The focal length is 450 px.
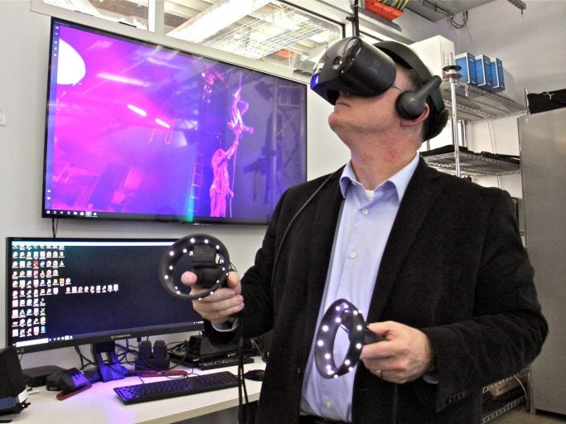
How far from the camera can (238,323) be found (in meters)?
1.01

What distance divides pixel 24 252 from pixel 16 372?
0.42 m

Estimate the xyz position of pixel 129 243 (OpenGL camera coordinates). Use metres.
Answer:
(-0.64, -0.13, -1.91)

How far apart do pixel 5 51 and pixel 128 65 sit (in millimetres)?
495

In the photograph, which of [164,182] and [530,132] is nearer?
[164,182]

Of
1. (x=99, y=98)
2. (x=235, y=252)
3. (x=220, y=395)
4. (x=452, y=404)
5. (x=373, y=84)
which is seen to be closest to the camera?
(x=452, y=404)

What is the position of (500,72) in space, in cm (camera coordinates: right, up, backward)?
(187, 120, -388)

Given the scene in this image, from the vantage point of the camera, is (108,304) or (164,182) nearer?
(108,304)

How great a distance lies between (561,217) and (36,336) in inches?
136

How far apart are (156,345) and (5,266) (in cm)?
68

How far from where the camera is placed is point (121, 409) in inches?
58.2

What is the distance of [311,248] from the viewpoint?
3.40ft

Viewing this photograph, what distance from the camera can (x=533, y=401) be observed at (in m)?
3.40

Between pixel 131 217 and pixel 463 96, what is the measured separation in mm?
3104

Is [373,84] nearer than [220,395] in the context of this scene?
Yes

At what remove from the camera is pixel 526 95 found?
3822mm

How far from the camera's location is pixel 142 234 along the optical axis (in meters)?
2.21

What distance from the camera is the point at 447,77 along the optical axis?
337 cm

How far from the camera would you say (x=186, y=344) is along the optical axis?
7.17ft

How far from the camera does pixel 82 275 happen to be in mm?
1770

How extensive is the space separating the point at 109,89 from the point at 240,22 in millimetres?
1359

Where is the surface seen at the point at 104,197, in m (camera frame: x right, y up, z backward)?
(-0.80, 0.07, -2.03)

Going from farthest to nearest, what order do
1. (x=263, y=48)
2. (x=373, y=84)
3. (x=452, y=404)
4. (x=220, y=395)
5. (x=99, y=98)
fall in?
1. (x=263, y=48)
2. (x=99, y=98)
3. (x=220, y=395)
4. (x=373, y=84)
5. (x=452, y=404)
